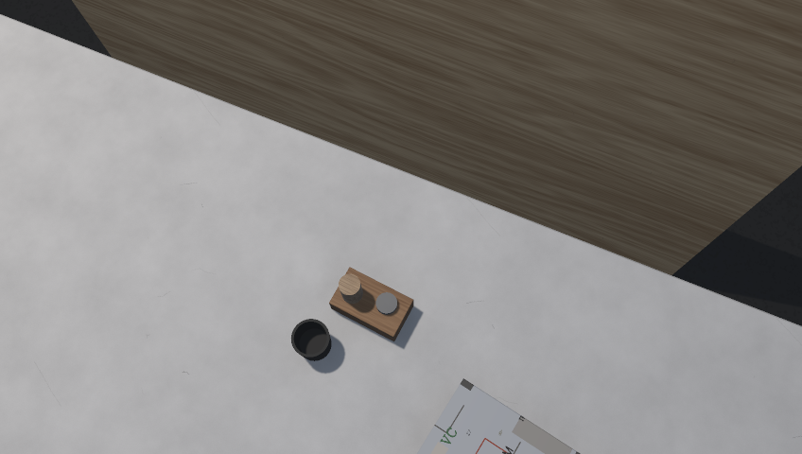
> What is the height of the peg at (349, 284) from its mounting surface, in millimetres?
approx. 35 mm
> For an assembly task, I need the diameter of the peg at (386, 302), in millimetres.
approx. 21 mm
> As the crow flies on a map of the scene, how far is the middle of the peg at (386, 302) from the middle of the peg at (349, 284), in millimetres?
approx. 36 mm
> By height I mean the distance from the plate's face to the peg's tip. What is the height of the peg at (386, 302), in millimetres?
approx. 6 mm
